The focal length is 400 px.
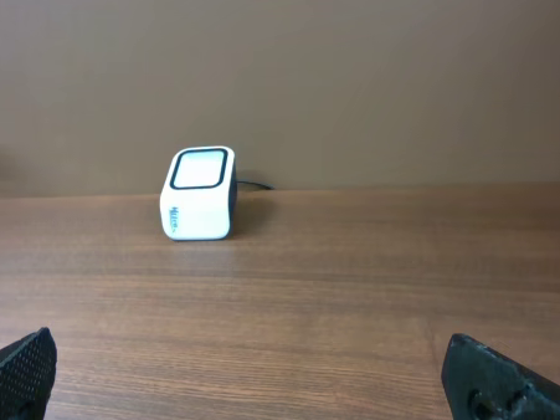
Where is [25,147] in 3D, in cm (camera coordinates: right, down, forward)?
(-43.6, -10.7, 65.4)

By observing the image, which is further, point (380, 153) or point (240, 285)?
point (380, 153)

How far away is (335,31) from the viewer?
0.531 metres

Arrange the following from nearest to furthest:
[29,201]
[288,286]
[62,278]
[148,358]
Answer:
[148,358]
[288,286]
[62,278]
[29,201]

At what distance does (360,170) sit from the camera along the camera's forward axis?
0.618 metres

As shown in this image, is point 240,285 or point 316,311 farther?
point 240,285

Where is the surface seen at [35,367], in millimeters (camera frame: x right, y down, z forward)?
(-53, 34, 83)

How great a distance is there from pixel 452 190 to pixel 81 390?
0.525m

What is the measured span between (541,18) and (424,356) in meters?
0.439

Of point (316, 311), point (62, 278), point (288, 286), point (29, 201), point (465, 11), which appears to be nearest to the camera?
point (316, 311)

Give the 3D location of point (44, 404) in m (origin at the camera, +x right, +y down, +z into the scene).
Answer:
(-0.054, 0.045, 0.088)

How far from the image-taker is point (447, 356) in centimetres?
9.8

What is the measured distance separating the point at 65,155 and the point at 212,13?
347 millimetres

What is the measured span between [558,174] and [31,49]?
0.791 m

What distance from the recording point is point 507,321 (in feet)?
1.181

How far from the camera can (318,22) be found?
1.734 ft

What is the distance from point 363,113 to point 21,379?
1.821 feet

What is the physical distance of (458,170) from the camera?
60.4cm

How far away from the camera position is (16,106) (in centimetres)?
62.2

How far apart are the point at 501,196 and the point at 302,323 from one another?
1.197 ft

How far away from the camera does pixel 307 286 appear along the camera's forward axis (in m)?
0.420

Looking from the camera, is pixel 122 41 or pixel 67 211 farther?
pixel 67 211

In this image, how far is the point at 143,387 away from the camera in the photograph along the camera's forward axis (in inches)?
12.36
